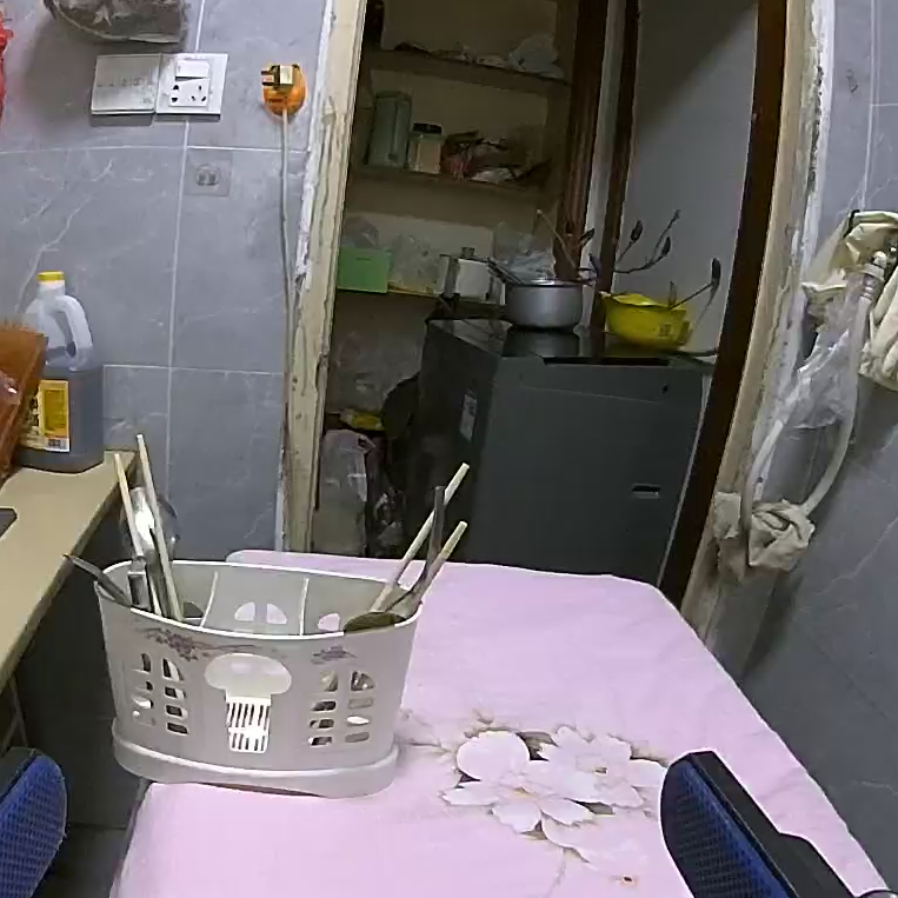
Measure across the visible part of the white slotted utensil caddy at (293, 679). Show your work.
True size ≈ 17.5 cm
Opposite edges: (108, 664), (401, 689)
Apparent size = √((401 - 108)² + (689 - 664)²) = 294 px
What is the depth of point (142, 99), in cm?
75.8
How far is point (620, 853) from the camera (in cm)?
40.2
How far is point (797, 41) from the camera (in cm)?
78.1
